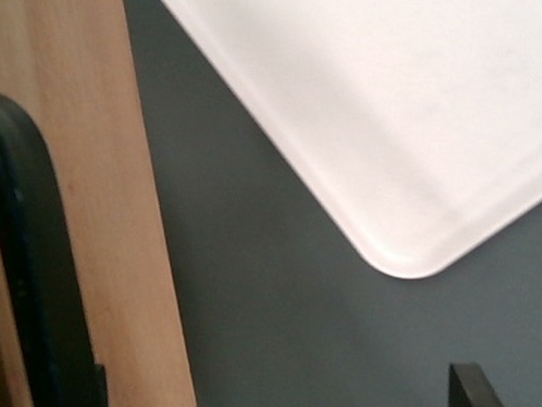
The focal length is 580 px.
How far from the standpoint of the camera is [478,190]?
0.333 m

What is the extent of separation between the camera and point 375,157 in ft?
1.145

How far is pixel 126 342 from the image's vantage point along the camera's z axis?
0.199 metres

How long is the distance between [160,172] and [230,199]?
0.177ft

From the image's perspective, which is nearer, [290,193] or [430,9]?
[430,9]

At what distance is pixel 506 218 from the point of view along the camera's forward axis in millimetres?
331

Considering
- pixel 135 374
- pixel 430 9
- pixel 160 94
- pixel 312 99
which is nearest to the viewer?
pixel 135 374

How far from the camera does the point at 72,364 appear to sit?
0.116 m

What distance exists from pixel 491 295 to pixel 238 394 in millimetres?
190

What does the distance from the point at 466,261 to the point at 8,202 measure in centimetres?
29.2

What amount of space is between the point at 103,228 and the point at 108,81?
0.183 feet

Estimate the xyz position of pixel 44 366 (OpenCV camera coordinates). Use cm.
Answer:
(-4.2, 3.0, 11.2)

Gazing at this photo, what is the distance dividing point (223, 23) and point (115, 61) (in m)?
0.159

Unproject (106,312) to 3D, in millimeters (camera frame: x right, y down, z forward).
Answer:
(-52, 35, 191)

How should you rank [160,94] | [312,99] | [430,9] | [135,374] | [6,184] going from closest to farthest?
1. [6,184]
2. [135,374]
3. [430,9]
4. [312,99]
5. [160,94]

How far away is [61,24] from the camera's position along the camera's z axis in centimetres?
19.0

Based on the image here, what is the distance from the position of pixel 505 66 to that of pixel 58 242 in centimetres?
27.7

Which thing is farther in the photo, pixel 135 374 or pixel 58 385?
pixel 135 374

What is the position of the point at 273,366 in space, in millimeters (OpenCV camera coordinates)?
(3, 112, 401)

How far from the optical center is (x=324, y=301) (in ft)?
1.246

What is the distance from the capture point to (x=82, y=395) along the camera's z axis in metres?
0.118

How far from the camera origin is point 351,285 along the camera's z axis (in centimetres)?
37.2

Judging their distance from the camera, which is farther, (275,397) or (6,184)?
(275,397)
